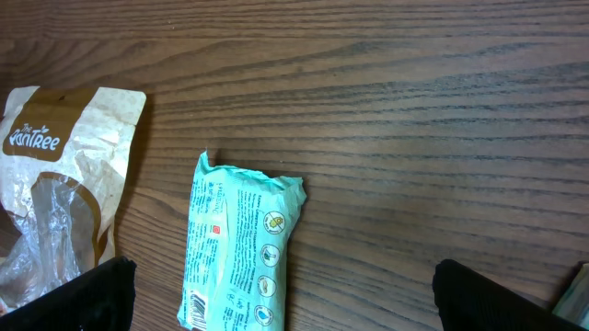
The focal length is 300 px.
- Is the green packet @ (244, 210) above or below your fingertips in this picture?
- above
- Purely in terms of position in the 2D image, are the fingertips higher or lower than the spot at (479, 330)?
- higher
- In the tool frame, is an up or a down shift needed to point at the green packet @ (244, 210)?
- down
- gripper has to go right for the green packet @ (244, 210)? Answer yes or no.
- no
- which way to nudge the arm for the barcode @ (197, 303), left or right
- left
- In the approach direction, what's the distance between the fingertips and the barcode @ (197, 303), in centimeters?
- approx. 6.5 centimeters
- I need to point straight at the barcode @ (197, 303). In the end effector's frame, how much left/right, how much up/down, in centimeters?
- 6.1 centimeters to the left, 9.1 centimeters down
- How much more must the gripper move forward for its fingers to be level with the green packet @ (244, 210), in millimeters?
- approx. 76 millimeters
